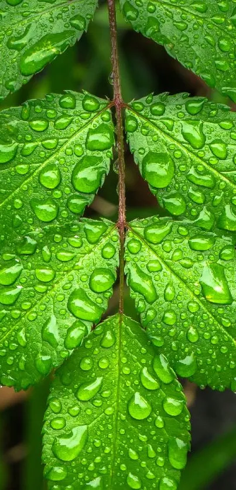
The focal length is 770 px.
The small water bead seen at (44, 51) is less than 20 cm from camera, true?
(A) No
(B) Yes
(B) Yes

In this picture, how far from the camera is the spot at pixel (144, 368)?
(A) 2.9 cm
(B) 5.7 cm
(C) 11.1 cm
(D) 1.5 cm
(C) 11.1 cm

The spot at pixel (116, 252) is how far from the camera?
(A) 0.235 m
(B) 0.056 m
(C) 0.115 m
(C) 0.115 m

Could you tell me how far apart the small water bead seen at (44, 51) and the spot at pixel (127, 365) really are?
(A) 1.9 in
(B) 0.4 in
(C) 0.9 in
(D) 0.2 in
(A) 1.9 in

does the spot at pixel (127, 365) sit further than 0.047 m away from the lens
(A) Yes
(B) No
(A) Yes

